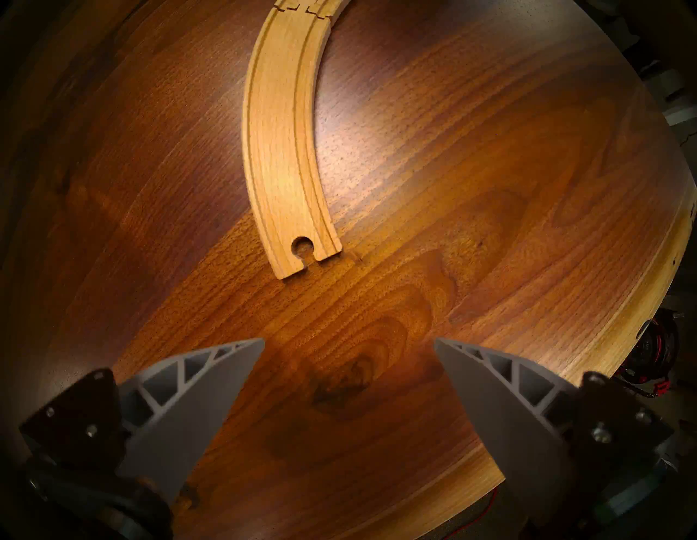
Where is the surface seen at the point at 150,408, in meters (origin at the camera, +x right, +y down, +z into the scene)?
(-0.054, 0.038, 0.063)

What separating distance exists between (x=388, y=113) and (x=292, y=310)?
0.428 feet

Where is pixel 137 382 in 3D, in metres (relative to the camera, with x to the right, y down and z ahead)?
(-0.059, 0.031, 0.064)

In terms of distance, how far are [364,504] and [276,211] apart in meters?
0.20

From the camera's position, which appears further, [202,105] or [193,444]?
[202,105]

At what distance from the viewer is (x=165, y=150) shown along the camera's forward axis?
14.9 centimetres

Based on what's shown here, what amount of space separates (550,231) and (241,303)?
7.79 inches

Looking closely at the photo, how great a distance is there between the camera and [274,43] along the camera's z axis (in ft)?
0.44

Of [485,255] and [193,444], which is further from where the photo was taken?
[485,255]

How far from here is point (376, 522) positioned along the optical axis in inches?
6.54

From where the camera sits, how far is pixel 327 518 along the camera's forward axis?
16.6 centimetres

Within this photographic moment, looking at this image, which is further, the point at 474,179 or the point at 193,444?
the point at 474,179

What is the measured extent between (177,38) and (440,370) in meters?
0.29

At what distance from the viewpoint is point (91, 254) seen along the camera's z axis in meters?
0.15

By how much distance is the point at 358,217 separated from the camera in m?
0.15

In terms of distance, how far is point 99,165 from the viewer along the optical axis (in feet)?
0.49

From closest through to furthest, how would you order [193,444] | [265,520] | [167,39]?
[193,444]
[167,39]
[265,520]

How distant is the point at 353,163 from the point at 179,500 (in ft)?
0.92

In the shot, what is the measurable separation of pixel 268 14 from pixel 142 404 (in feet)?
0.69

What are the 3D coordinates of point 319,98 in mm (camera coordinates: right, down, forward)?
(-17, -103, 149)

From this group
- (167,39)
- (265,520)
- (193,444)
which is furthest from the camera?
(265,520)

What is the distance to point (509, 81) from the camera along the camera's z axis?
148 mm

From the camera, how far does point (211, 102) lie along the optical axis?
0.15 m
